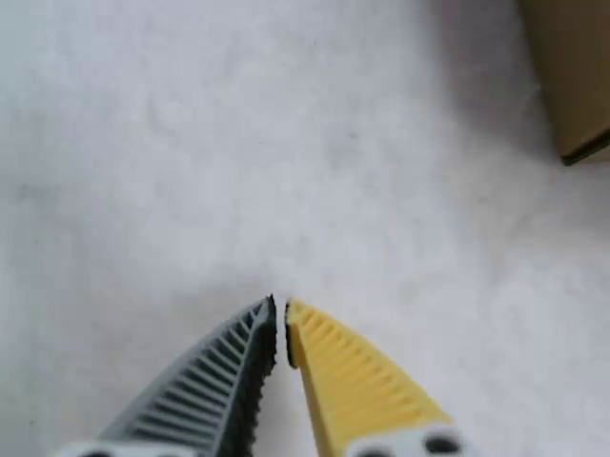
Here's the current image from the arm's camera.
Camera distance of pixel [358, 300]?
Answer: ~14.8 cm
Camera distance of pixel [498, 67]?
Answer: ~15.8 cm
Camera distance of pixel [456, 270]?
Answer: ~14.7 cm
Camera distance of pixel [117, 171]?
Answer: ~16.3 cm
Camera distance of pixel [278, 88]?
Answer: ~16.4 cm
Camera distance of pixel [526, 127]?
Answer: ~15.4 cm
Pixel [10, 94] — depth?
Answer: ~17.2 cm
